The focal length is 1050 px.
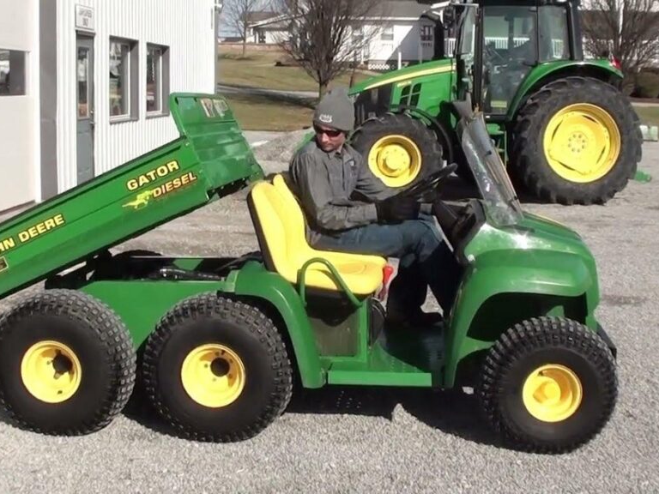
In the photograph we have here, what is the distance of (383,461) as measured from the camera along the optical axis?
5022mm

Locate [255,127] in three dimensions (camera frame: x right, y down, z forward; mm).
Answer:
(-1194, -1926, 16900)

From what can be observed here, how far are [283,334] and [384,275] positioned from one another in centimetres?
60

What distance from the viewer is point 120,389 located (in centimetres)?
520

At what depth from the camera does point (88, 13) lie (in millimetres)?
13865

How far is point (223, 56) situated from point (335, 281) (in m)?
10.4

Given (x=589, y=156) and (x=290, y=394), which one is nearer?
(x=290, y=394)

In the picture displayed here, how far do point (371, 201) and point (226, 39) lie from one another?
6579 mm

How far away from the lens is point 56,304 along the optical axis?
521cm

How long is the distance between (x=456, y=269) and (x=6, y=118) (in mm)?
7752

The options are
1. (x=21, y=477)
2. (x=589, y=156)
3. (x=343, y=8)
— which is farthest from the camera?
(x=589, y=156)

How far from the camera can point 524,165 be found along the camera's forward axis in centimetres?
1360

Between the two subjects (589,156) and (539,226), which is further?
(589,156)

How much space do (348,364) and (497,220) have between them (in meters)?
1.05

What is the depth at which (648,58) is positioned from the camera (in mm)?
35642

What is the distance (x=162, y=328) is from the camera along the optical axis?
521 cm

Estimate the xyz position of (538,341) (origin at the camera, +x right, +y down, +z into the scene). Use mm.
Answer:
(1007, 457, 5093)

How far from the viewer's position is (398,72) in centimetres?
1441

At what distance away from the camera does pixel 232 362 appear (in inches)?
205

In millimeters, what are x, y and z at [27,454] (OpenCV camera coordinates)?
(-1447, 991, 5002)

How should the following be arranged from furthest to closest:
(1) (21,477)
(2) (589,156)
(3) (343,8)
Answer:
1. (2) (589,156)
2. (3) (343,8)
3. (1) (21,477)

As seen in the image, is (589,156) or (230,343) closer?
(230,343)

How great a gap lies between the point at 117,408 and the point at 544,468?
2.10m
